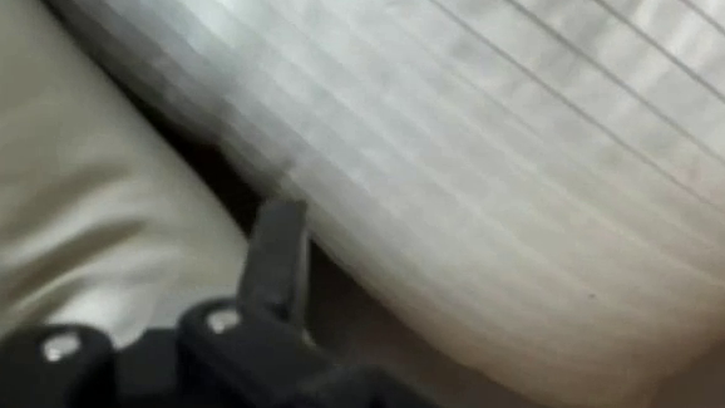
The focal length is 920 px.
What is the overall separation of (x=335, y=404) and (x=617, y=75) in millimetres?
176

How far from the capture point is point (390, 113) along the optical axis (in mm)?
268

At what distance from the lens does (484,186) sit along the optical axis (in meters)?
0.272

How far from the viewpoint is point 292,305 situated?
13.1 centimetres

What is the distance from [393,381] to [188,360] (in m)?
0.028

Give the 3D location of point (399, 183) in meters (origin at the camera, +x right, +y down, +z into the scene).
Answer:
(0.011, -0.006, 0.284)

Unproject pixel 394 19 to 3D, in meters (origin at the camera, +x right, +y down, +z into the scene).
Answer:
(0.009, -0.050, 0.248)

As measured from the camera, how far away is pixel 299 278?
0.452 ft

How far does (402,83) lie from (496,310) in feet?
0.295

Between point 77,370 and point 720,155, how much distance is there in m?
0.198

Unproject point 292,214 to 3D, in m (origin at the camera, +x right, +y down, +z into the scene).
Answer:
(-0.011, 0.002, 0.149)

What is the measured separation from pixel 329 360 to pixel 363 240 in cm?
20.7

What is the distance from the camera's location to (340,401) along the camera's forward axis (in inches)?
3.68

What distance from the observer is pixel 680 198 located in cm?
26.1

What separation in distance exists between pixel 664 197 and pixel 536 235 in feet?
0.128

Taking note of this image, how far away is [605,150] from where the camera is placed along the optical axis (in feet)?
0.840

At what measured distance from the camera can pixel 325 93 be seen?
0.272 meters

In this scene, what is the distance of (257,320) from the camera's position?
4.60 inches
